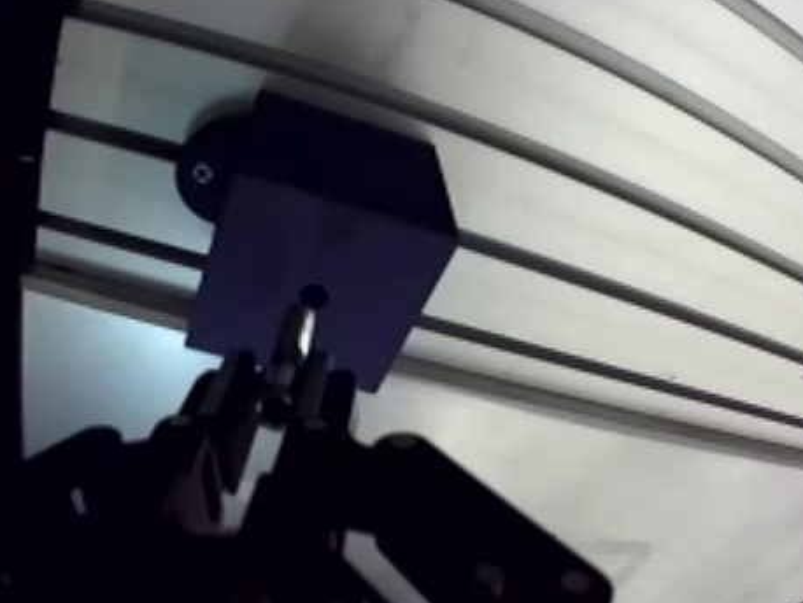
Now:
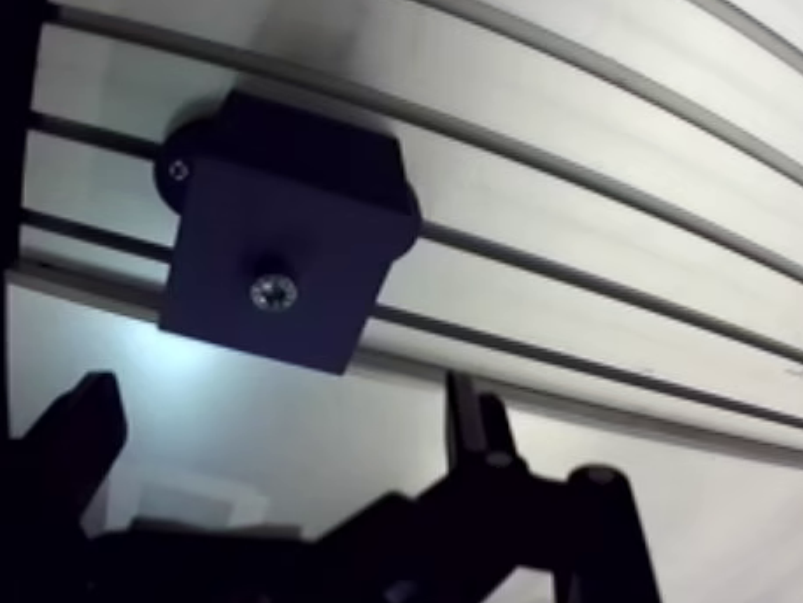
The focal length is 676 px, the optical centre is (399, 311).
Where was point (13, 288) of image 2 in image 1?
[29, 294]
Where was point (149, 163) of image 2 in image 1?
[171, 165]
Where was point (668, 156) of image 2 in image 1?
[706, 170]
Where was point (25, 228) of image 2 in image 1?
[42, 231]
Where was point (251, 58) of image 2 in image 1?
[283, 58]
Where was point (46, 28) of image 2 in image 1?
[67, 23]
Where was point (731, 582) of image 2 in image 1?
[733, 574]
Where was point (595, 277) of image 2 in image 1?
[624, 286]
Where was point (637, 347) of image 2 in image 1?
[660, 354]
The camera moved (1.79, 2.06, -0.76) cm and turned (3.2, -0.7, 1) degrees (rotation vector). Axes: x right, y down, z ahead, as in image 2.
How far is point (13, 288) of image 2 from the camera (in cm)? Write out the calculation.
Same point in image 1: (29, 294)
Lens distortion: too large to triangulate
Depth ≈ 28.7 cm
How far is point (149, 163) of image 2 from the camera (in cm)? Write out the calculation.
Same point in image 1: (171, 165)
Lens distortion: too large to triangulate
Depth ≈ 27.5 cm
